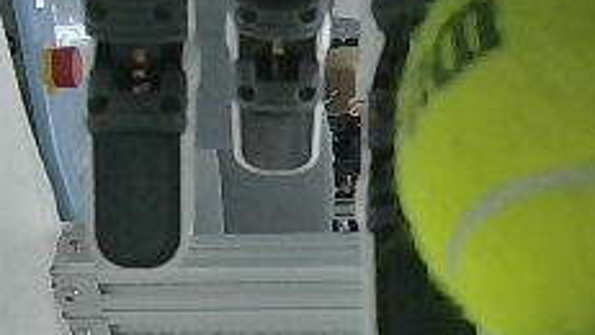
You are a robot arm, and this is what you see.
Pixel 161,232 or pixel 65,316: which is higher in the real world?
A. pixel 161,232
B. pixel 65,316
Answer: A
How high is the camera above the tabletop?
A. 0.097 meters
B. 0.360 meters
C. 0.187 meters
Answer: C
